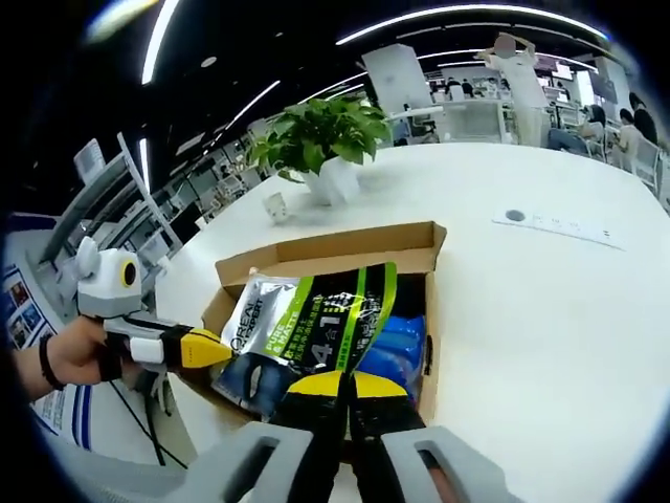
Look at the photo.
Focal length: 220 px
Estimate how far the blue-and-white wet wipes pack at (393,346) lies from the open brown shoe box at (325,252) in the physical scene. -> Estimated: 24.3 cm.
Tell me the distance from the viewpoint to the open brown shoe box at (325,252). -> 38.3 cm from the camera.
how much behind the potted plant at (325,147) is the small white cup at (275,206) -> By about 16.1 cm.
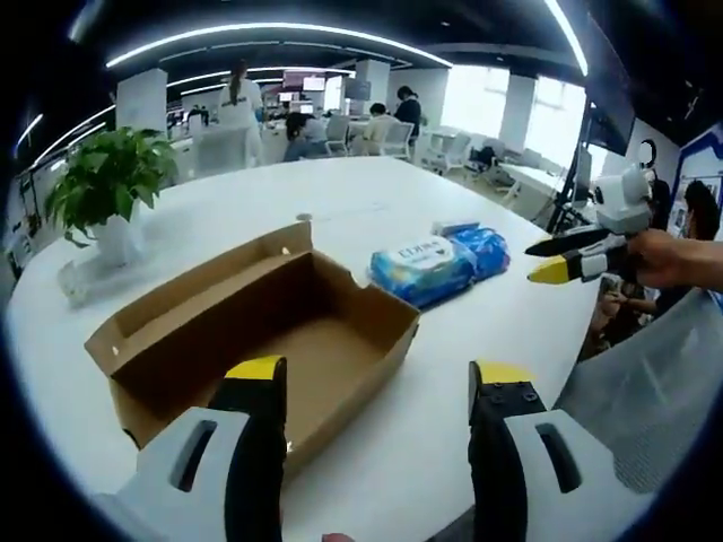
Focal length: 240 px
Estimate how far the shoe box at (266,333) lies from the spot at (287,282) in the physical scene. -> Estimated: 7.2 cm.
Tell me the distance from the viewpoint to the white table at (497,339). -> 30.3 cm from the camera.
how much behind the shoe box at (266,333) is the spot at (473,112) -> By about 403.5 cm.
